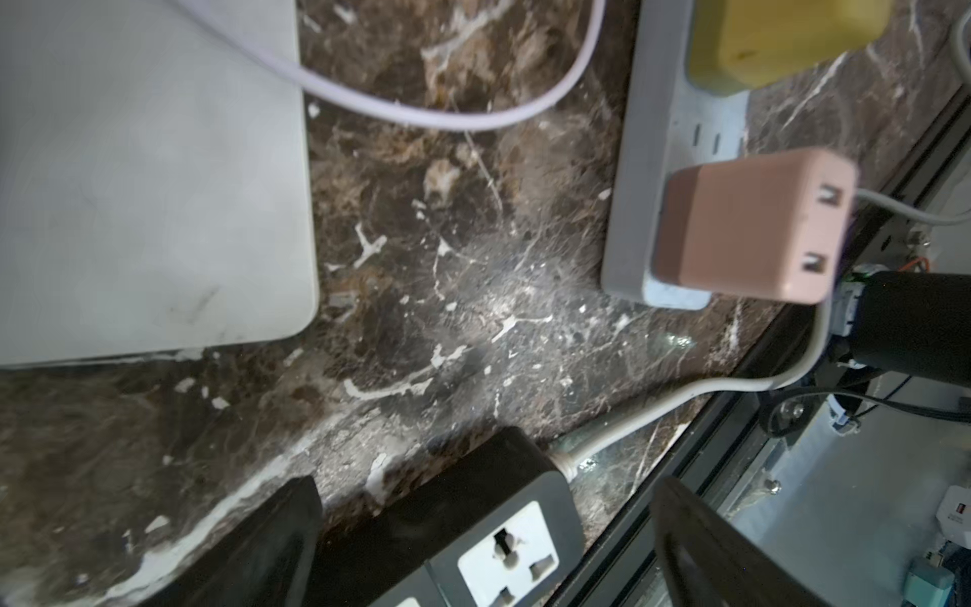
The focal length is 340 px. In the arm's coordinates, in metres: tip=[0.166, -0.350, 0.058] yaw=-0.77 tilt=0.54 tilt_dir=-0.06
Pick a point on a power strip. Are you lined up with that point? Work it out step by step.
Power strip: at (480, 538)
Going straight down, the gripper lands at: (433, 422)
Offset right in the image ≈ 0.007 m
Offset up in the image ≈ -0.028 m
Image right, in the arm's axes = (cos(yaw), sin(yaw)) = (cos(-0.77), sin(-0.77)) = (0.718, -0.696)
Image up, in the arm's axes = (-sin(yaw), cos(yaw)) = (0.696, 0.718)
Move = offset right · image right + offset up · image up = 0.007 · (0.718, -0.696) + (-0.028) · (0.696, 0.718) = (-0.014, -0.025) m
New position = tip + move = (0.166, -0.350) + (-0.014, -0.025) = (0.152, -0.375) m
Distance to move = √((-0.014)² + (-0.025)²) = 0.029 m
Lined up (within 0.02 m)? 0.029 ≥ 0.02, so no
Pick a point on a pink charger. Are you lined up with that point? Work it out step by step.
Pink charger: at (756, 213)
Going straight down, the gripper lands at: (433, 422)
Offset right in the image ≈ 0.083 m
Offset up in the image ≈ 0.074 m
Image right, in the arm's axes = (cos(yaw), sin(yaw)) = (cos(-0.77), sin(-0.77)) = (0.718, -0.696)
Image up, in the arm's axes = (-sin(yaw), cos(yaw)) = (0.696, 0.718)
Move = offset right · image right + offset up · image up = 0.083 · (0.718, -0.696) + 0.074 · (0.696, 0.718) = (0.111, -0.005) m
New position = tip + move = (0.166, -0.350) + (0.111, -0.005) = (0.277, -0.355) m
Distance to move = √(0.111² + (-0.005)²) = 0.111 m
Lined up (within 0.02 m)? 0.111 ≥ 0.02, so no
